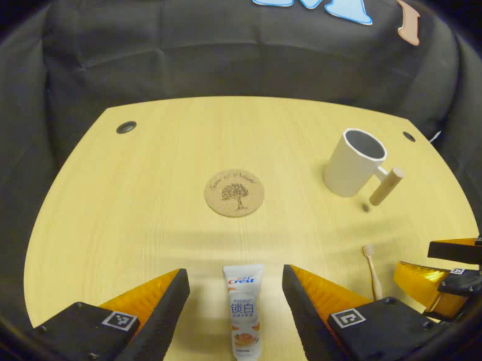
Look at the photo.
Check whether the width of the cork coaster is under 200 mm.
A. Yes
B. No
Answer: A
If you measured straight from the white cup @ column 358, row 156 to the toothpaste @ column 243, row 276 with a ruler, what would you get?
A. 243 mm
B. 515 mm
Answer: A
